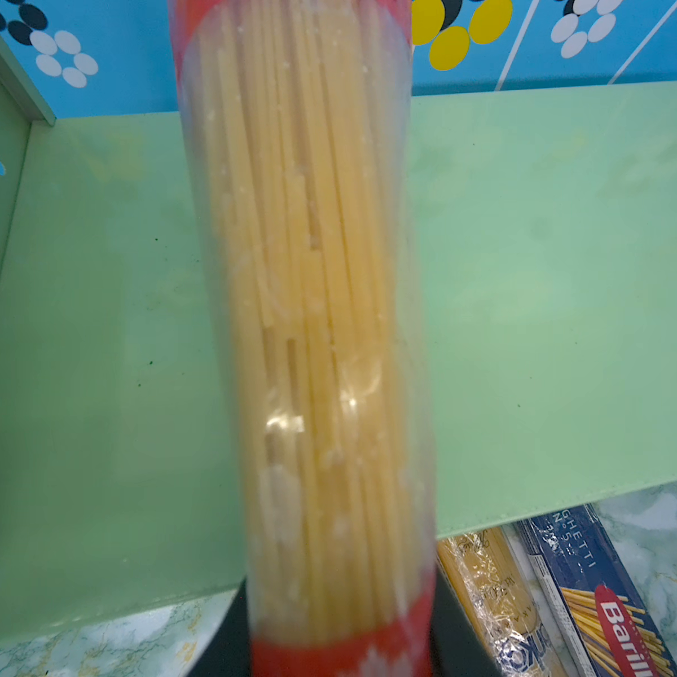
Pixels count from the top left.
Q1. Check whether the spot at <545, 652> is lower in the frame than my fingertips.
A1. yes

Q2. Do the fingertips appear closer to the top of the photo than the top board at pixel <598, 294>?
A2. no

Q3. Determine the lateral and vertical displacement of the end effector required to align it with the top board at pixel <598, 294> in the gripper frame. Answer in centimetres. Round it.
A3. 11 right and 2 up

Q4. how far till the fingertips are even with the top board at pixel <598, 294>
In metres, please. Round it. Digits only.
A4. 0.09

